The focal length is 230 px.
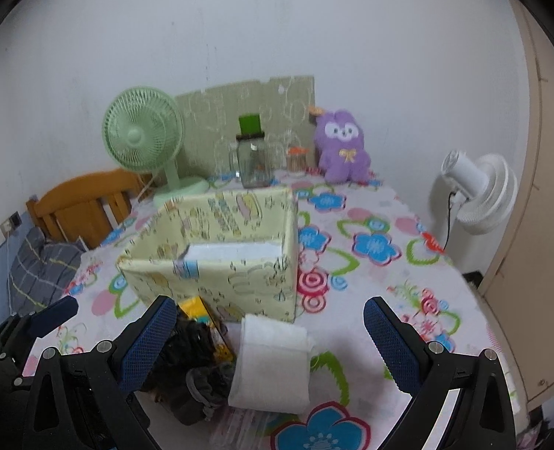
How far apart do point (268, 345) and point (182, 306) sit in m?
0.092

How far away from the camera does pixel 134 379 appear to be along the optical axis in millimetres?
57

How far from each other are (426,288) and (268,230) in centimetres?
24.5

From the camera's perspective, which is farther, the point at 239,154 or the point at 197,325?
the point at 239,154

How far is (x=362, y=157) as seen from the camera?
531mm

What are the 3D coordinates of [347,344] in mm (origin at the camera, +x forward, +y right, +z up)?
(207, 75, -125)

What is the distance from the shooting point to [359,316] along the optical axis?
23.5 centimetres

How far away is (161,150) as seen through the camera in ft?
1.473

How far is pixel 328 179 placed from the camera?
55.3 centimetres

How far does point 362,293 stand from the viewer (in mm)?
263

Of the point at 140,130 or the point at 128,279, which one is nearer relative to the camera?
the point at 128,279

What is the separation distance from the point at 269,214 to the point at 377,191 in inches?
12.17

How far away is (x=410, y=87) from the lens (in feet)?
1.726

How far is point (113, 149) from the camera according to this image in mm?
428

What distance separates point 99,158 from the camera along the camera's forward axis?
2.085 ft

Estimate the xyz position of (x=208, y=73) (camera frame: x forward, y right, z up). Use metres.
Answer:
(0.531, -0.193, 0.440)

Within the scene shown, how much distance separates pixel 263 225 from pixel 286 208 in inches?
3.12

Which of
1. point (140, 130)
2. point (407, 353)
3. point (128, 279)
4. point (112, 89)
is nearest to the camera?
point (407, 353)

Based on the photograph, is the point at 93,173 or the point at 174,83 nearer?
the point at 174,83

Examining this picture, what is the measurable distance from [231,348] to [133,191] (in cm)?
72.5

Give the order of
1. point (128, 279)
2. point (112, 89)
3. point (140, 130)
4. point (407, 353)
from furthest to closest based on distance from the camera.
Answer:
1. point (112, 89)
2. point (140, 130)
3. point (128, 279)
4. point (407, 353)

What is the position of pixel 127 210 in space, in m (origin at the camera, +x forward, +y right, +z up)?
(0.729, -0.568, 0.059)

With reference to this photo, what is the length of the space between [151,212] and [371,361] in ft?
1.912
